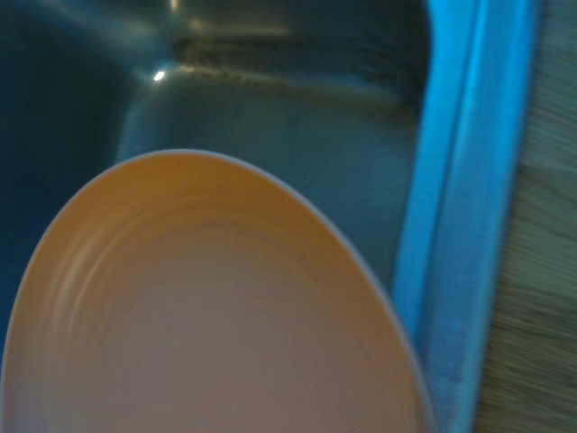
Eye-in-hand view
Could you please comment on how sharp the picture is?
The picture is rather blurry, with soft edges and little fine detail.
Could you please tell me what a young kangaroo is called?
A joey
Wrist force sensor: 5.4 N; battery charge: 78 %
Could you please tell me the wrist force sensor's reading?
5.4 N
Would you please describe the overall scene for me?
The view looks down into a metal sink, with a rounded orange dish filling much of the lower left. The sink's rim runs down the right side, and a wood-grained surface lies beyond it.
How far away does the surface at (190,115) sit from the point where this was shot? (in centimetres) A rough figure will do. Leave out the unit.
53
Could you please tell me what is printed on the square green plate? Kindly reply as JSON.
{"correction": "The plate is orange with a rounded edge, not square and green, and no print is visible on it."}
